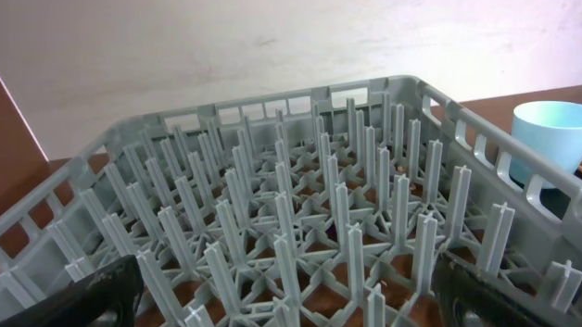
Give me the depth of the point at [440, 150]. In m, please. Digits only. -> 0.325
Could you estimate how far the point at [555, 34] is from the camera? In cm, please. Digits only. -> 55.0
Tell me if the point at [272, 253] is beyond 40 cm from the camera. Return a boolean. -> false
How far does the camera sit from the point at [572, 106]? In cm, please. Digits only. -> 33.5
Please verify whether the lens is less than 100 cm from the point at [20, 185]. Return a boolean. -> true
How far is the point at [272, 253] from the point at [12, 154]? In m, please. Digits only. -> 0.608
